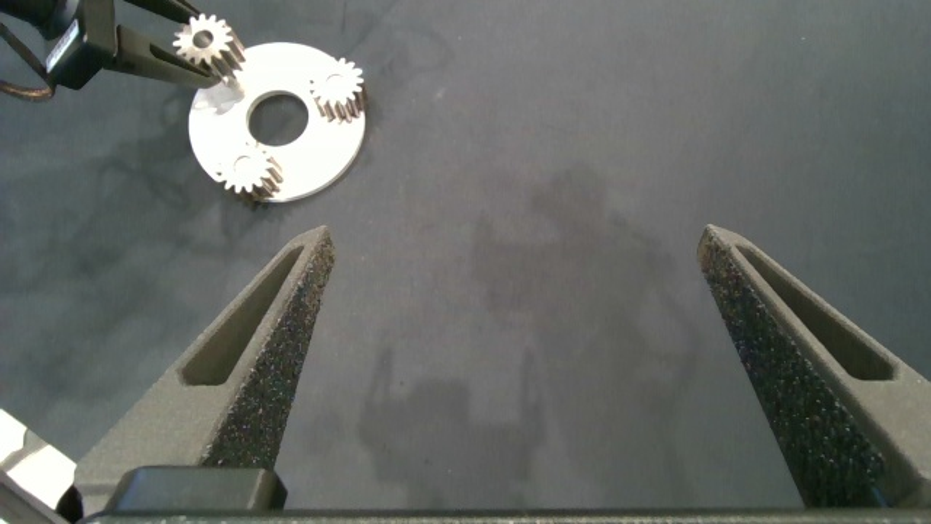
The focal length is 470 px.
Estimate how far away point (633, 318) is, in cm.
36.7
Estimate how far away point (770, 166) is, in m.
0.401
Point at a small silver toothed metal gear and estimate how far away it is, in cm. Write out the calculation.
Position in the image: (250, 176)
Opposite edges: (235, 193), (271, 157)
Span in pixels = sqrt((271 - 235)**2 + (193 - 157)**2) = 51 px
Actual span ~ 3.9 cm
Distance = focal length * actual span / span in pixels = 470 * 3.9 / 51 = 35.9 cm
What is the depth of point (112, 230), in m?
0.360
